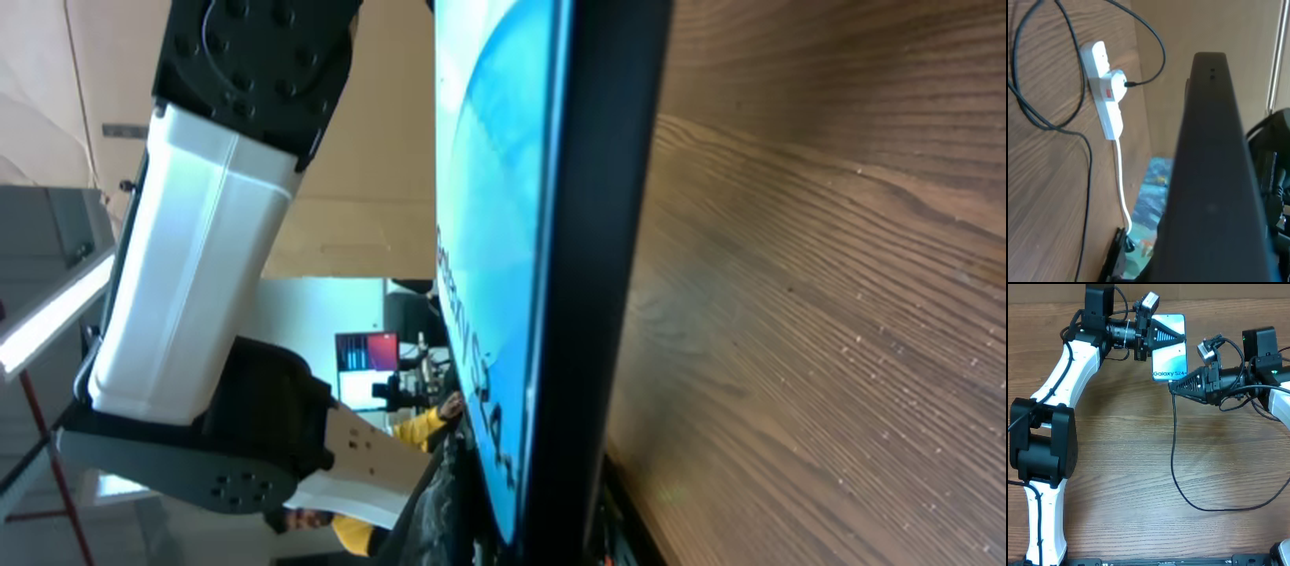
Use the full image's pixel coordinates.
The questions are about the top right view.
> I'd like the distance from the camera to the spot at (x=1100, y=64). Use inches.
approximately 19.3 in
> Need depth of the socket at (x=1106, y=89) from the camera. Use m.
approximately 0.488 m
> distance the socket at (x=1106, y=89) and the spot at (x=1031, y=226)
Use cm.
approximately 25.5 cm
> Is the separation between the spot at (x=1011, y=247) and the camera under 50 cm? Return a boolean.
true
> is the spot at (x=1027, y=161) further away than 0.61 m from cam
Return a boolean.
false
